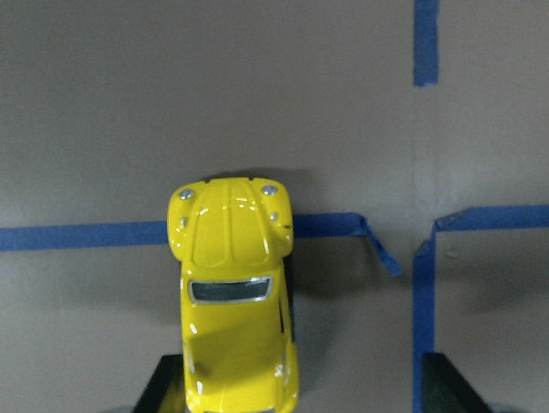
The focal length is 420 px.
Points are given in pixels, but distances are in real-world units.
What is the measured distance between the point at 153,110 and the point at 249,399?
4.72 inches

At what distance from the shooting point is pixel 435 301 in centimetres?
18.9

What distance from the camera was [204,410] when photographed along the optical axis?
0.157 m

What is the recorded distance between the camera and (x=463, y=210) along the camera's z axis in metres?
0.183

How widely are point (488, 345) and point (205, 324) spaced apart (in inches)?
5.15

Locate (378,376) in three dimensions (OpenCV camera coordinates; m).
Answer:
(0.048, 0.078, 0.194)

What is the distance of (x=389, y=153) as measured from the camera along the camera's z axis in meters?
0.179

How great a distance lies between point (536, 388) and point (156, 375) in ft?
0.574

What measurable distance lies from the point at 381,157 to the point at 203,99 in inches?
3.09

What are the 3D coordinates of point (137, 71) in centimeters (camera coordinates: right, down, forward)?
(-5.6, -5.5, 17.2)

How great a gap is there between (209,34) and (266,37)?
2.3cm

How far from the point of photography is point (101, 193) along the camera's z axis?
179 millimetres

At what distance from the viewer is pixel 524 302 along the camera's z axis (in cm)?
19.0

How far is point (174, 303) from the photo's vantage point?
0.615ft

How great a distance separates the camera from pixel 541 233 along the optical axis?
0.185 metres

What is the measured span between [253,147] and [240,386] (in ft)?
0.308

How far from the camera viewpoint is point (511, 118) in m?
0.178

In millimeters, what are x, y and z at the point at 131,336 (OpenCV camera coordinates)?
(-64, 58, 189)
